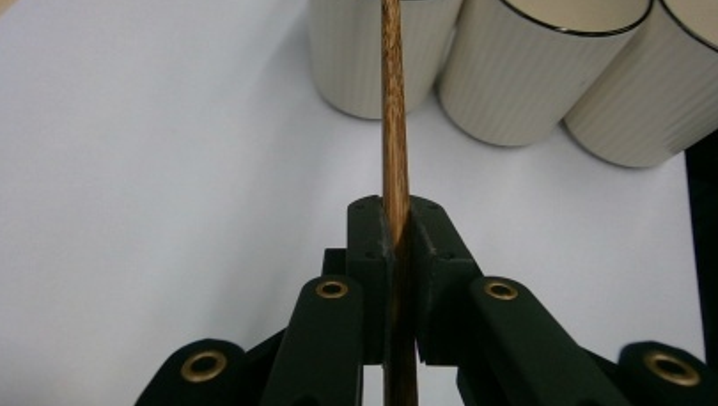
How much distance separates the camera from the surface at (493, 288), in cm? The camera is separated from the surface at (493, 288) by 6.8cm.
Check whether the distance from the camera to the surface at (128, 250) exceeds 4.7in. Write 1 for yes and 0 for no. 1
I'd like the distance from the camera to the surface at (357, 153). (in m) The surface at (357, 153) sits 0.252m from the camera.
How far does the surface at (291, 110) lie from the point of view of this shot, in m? From the viewpoint of this photo, the surface at (291, 110) is 0.263m away.
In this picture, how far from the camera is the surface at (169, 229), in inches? The surface at (169, 229) is at a depth of 8.6in.
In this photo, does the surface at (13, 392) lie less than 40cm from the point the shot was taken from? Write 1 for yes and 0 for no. 1
